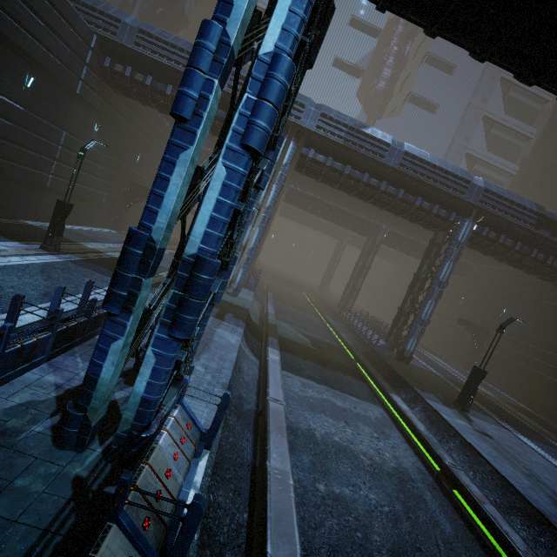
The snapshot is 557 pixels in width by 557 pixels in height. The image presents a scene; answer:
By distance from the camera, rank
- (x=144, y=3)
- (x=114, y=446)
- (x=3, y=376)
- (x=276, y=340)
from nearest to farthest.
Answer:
(x=114, y=446) < (x=3, y=376) < (x=276, y=340) < (x=144, y=3)

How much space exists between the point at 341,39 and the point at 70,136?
137ft

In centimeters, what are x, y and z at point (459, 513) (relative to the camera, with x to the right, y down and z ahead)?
(552, 713, 847)

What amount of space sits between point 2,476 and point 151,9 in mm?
50226

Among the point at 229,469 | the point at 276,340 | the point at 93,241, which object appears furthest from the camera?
the point at 93,241

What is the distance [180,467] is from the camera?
445 cm

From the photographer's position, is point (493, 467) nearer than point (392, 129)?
Yes

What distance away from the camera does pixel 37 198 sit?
17391 millimetres

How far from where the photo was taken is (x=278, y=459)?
6594 mm

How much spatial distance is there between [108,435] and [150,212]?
4.05 meters

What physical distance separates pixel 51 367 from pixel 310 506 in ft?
21.8

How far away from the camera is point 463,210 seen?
1909 centimetres

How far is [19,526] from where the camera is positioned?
332cm

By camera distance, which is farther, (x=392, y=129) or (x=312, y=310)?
(x=392, y=129)

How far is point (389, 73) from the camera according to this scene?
223 ft

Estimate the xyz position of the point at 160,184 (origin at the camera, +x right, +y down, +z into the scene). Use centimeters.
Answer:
(-170, -136, 401)

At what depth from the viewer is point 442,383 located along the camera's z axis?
19438 mm

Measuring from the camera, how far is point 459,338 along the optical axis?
33000 mm

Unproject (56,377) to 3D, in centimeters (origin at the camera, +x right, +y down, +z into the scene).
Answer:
(-464, 206, 582)

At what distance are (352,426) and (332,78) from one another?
47.3 meters

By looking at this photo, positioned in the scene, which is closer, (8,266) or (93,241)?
(8,266)

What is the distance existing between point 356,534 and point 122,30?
2568 centimetres

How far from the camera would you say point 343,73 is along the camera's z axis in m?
41.6
